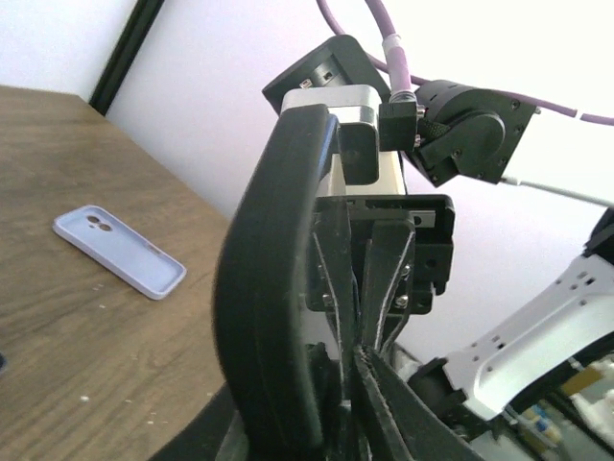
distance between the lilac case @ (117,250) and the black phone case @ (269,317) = 47.4 cm
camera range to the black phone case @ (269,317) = 5.1 cm
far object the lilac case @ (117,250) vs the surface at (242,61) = The surface at (242,61)
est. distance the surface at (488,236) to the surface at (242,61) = 56.2 cm
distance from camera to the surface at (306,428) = 5.8 cm
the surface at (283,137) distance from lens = 7.3 cm
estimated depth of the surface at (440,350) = 75.2 cm
